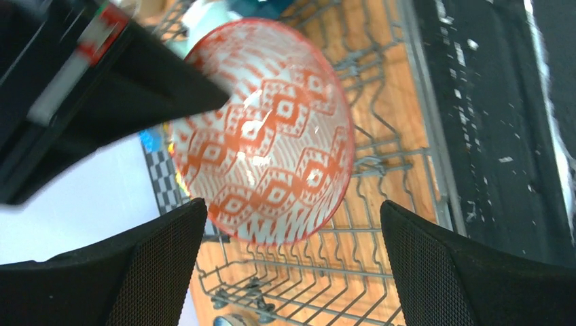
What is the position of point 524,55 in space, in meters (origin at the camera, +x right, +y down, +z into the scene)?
(0.185, -0.089, 0.232)

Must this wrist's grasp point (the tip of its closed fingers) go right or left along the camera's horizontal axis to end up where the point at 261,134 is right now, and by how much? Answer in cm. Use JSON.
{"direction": "left", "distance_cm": 2.1}

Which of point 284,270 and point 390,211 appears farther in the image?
point 284,270

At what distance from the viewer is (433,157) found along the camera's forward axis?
296mm

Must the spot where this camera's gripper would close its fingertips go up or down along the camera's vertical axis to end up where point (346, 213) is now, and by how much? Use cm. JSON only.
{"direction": "down", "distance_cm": 4.3}

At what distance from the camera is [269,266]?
52.2 cm

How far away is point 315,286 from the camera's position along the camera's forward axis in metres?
0.450

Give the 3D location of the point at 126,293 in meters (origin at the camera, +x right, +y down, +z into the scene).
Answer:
(-0.044, 0.034, 0.077)

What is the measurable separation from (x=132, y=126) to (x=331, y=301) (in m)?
0.377

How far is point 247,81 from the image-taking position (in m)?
0.182

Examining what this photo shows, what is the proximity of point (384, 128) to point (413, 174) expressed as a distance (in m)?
0.059

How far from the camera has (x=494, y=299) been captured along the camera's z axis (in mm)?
62

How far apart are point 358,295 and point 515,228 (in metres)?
0.213

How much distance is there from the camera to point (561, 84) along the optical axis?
220 millimetres

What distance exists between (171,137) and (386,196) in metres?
0.246

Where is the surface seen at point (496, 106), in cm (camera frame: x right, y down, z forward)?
(17.6, -5.2, 25.1)

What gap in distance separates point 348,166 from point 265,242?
62 millimetres

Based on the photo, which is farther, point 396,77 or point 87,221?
point 87,221

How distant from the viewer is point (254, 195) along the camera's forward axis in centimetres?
19.0

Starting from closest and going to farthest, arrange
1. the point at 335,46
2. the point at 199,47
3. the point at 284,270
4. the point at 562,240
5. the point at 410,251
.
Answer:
1. the point at 410,251
2. the point at 199,47
3. the point at 562,240
4. the point at 335,46
5. the point at 284,270

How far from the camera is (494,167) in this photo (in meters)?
0.262

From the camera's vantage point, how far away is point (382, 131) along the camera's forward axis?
0.329m

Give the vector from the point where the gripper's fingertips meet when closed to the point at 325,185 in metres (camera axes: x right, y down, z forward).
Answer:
(0.019, -0.008, 0.019)

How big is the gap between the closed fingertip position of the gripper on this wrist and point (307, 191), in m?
0.029

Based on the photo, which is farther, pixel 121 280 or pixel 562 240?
pixel 562 240

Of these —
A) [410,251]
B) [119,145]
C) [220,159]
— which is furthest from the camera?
[119,145]
